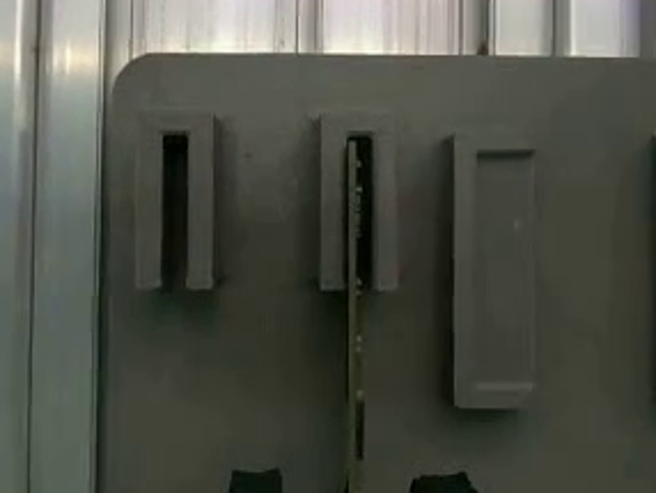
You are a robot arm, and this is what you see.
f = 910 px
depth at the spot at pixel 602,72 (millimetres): 200
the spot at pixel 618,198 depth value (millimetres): 201
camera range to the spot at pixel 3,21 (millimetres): 200
